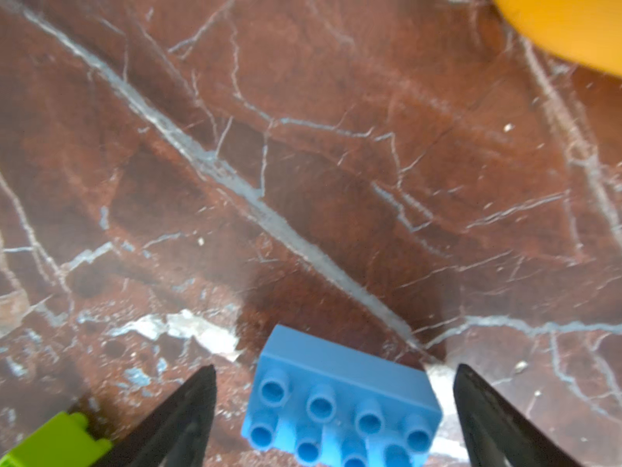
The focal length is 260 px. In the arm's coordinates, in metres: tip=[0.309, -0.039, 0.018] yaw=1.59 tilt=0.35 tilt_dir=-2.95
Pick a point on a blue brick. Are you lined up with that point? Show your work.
Blue brick: pixel (341, 407)
Going straight down, the gripper lands at: (332, 384)
Gap right in the image ≈ 0.004 m
Gap up in the image ≈ -0.003 m
Image right, in the arm's axes = (cos(yaw), sin(yaw)) = (cos(1.59), sin(1.59)) = (-0.019, 1.000)
Image up, in the arm's axes = (-sin(yaw), cos(yaw)) = (-1.000, -0.019)
Move = gap right * image right + gap up * image up = 0.004 * (-0.019, 1.000) + (-0.003) * (-1.000, -0.019) = (0.003, 0.004) m
Target = tip + move = (0.309, -0.039) + (0.003, 0.004) = (0.312, -0.035) m
Length of the move = sqrt(0.003^2 + 0.004^2) = 0.005 m
Lined up (within 0.02 m)? 0.005 < 0.02, so yes
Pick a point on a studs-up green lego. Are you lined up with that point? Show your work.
Studs-up green lego: pixel (59, 445)
Going straight down, the gripper lands at: (332, 384)
Gap right in the image ≈ -0.110 m
Gap up in the image ≈ -0.030 m
Image right, in the arm's axes = (cos(yaw), sin(yaw)) = (cos(1.59), sin(1.59)) = (-0.019, 1.000)
Image up, in the arm's axes = (-sin(yaw), cos(yaw)) = (-1.000, -0.019)
Move = gap right * image right + gap up * image up = -0.110 * (-0.019, 1.000) + (-0.030) * (-1.000, -0.019) = (0.032, -0.109) m
Target = tip + move = (0.309, -0.039) + (0.032, -0.109) = (0.341, -0.148) m
Length of the move = sqrt(0.032^2 + (-0.109)^2) = 0.114 m
Lined up (within 0.02 m)? 0.114 >= 0.02, so no
